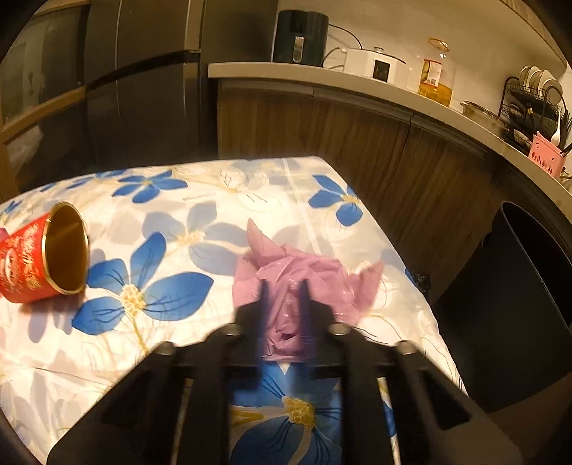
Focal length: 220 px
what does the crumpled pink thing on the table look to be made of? fabric or soft cloth
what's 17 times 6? 17 times 6 is 102.
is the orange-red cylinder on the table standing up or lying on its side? it's lying on its side.
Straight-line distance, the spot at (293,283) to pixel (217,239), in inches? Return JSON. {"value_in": 3.1}
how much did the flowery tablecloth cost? i can't tell its price from a photo.
